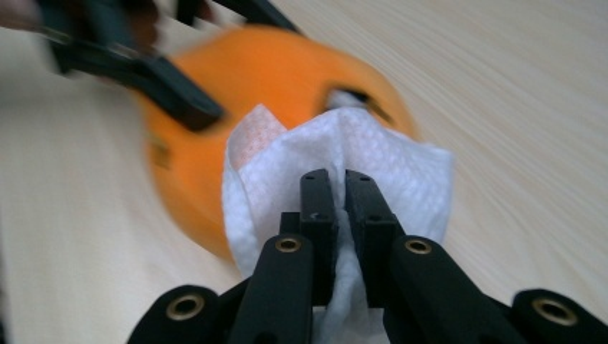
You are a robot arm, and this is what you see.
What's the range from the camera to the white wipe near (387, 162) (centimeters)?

About 11.3 centimetres from the camera.

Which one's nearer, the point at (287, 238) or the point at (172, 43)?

The closer one is the point at (287, 238).

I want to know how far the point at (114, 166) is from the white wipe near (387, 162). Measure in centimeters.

Approximately 18.4 centimetres.

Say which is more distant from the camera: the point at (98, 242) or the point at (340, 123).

The point at (98, 242) is further.

